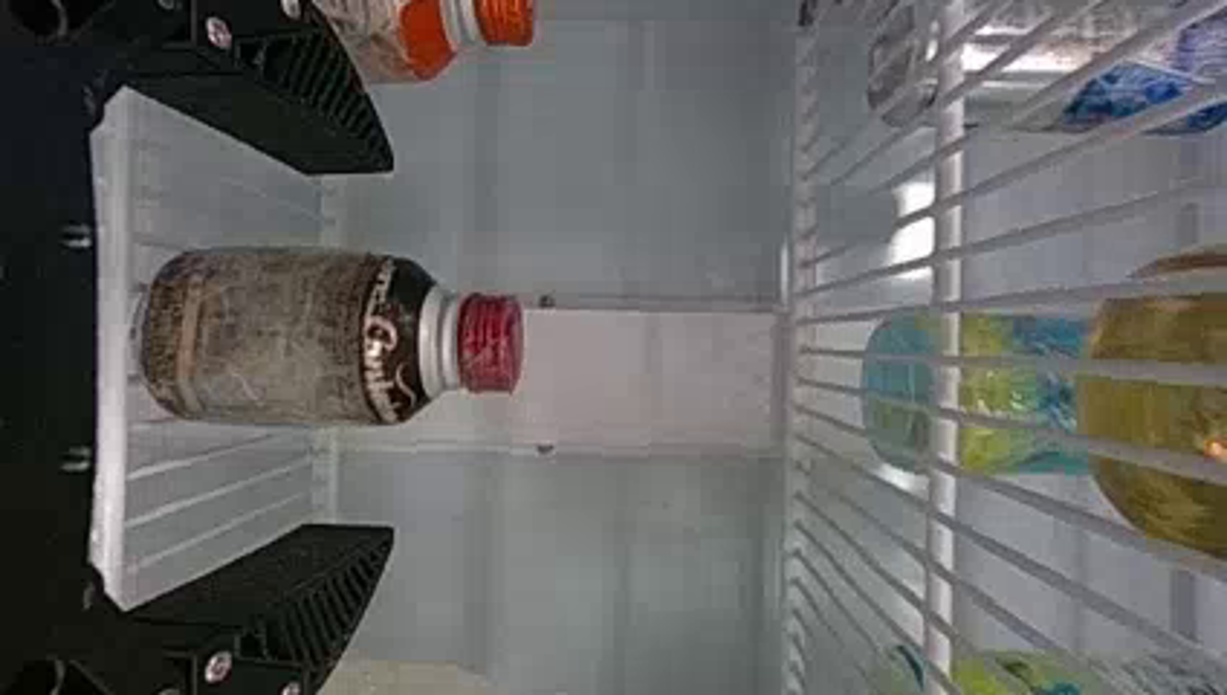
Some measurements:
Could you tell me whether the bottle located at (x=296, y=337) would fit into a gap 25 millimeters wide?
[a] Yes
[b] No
b
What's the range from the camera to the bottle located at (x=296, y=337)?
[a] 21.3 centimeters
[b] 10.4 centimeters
a
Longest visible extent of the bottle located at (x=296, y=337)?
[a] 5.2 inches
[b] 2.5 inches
a
